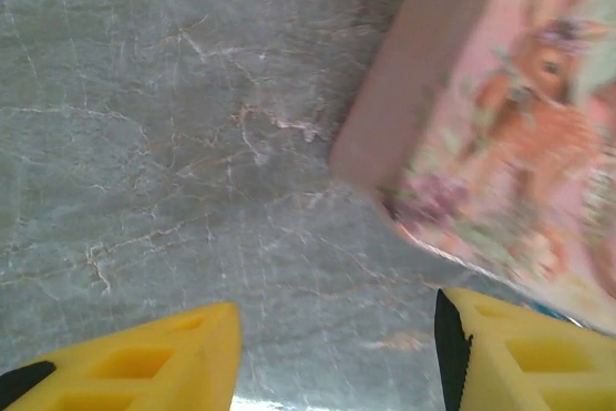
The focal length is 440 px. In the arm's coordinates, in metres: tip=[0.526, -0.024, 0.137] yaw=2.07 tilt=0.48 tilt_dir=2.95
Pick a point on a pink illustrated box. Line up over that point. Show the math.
Pink illustrated box: pixel (515, 132)
Spot straight below the gripper: (262, 205)
Gap right in the image ≈ 0.066 m
Gap up in the image ≈ 0.036 m
Image right, in the arm's axes = (cos(yaw), sin(yaw)) = (cos(2.07), sin(2.07)) = (-0.479, 0.878)
Image up, in the arm's axes = (-sin(yaw), cos(yaw)) = (-0.878, -0.479)
Move = gap right · image right + gap up · image up = 0.066 · (-0.479, 0.878) + 0.036 · (-0.878, -0.479) = (-0.063, 0.041) m
New position = tip + move = (0.526, -0.024) + (-0.063, 0.041) = (0.463, 0.017) m
Distance to move = √((-0.063)² + 0.041²) = 0.075 m
Lined up before moving (within 0.02 m)? 0.075 ≥ 0.02, so no
